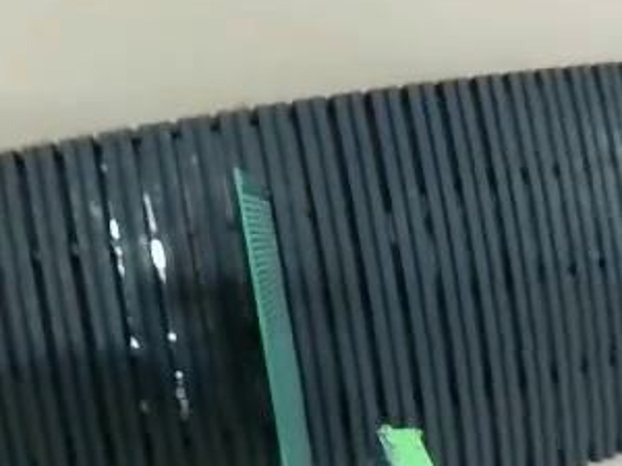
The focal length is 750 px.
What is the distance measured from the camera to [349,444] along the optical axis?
11.88 inches

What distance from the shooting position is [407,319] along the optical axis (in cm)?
31.0

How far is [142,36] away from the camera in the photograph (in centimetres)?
31.3

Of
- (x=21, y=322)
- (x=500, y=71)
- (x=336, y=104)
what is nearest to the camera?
(x=21, y=322)

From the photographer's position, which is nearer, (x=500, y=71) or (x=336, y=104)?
(x=336, y=104)

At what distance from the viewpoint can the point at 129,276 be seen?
0.288 meters

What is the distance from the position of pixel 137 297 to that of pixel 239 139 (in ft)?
0.244

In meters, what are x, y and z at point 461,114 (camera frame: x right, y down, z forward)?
(0.065, -0.050, 0.317)

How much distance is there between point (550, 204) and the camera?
1.055ft

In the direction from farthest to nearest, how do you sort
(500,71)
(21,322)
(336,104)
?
(500,71)
(336,104)
(21,322)

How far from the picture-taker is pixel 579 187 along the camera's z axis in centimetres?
32.4

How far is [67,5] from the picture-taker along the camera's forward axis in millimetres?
308

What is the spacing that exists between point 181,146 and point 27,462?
0.142m

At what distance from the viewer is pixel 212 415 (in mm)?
291

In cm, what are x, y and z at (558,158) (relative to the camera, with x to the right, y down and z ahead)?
(11.0, -3.3, 32.2)

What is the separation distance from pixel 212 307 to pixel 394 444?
0.169m

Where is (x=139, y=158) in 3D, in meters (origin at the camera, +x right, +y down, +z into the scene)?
(-0.067, -0.030, 0.293)

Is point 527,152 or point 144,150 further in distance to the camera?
point 527,152

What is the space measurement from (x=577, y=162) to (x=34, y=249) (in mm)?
236

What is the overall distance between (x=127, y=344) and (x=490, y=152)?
0.563 ft

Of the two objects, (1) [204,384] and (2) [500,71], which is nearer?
(1) [204,384]

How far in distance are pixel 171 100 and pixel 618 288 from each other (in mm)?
217

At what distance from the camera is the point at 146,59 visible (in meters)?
0.312
